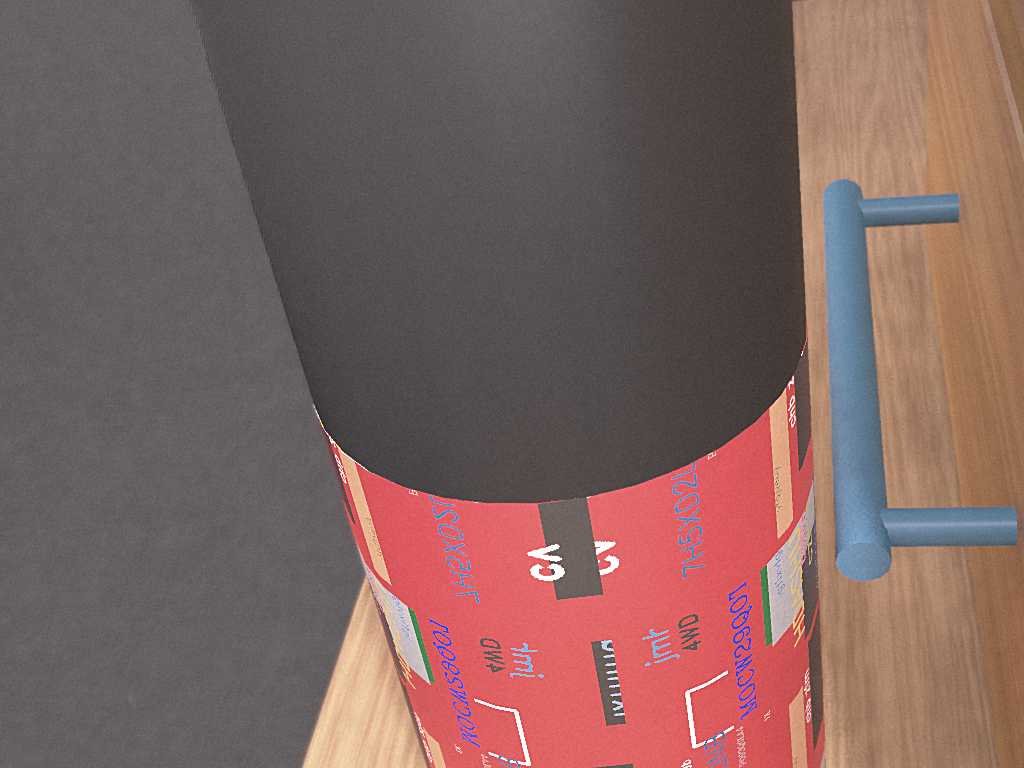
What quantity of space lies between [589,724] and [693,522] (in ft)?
0.15

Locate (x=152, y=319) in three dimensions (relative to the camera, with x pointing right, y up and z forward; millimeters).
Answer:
(-559, 100, 2192)

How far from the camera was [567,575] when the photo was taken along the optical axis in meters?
0.23

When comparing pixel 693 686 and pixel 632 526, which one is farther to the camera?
pixel 693 686

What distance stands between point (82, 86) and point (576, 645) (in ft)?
9.80

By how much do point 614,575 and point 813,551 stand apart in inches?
2.19

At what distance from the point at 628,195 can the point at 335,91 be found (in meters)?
0.04

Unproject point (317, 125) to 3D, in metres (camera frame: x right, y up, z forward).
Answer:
(-0.025, 0.034, 0.185)

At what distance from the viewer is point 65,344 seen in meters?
2.17

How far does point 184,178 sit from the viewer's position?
2.57 metres

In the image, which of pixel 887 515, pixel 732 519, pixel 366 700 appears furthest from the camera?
pixel 366 700

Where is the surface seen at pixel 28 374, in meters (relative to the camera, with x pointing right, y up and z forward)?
(-0.728, 0.014, 2.123)

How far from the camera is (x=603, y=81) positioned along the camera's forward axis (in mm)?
177

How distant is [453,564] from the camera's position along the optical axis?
0.754 ft

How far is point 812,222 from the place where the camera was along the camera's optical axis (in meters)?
0.56

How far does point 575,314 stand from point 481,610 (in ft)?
0.21

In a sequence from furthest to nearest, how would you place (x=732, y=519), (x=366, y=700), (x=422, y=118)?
(x=366, y=700)
(x=732, y=519)
(x=422, y=118)

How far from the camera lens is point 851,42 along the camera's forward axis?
2.219ft

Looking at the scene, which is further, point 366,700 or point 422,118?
point 366,700

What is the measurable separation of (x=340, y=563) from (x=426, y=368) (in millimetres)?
1503

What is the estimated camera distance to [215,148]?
8.680ft

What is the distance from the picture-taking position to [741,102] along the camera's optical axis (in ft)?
0.63

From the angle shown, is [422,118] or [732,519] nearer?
[422,118]
